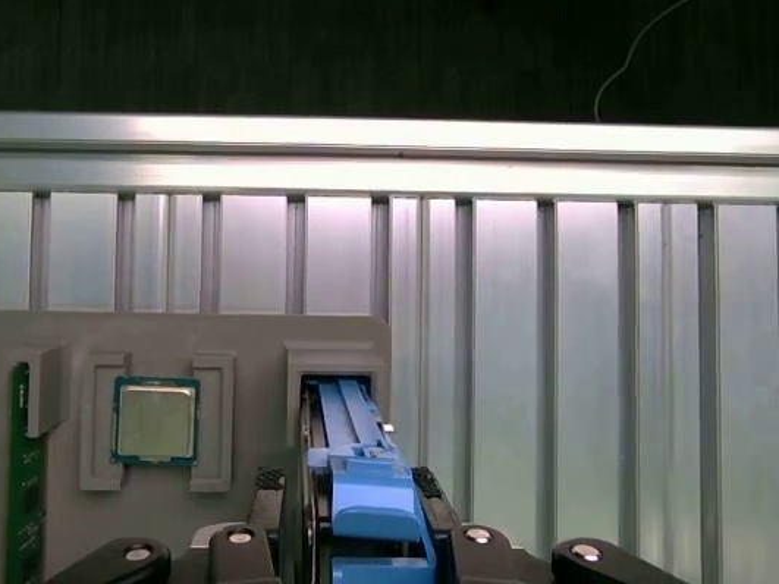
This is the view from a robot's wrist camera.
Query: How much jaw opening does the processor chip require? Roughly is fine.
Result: roughly 4 centimeters
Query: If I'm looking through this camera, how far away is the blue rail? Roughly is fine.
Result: roughly 14 centimeters
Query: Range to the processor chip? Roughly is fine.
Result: roughly 25 centimeters
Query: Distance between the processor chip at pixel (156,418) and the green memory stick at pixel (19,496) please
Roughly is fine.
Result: roughly 6 centimeters
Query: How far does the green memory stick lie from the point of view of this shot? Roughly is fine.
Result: roughly 24 centimeters
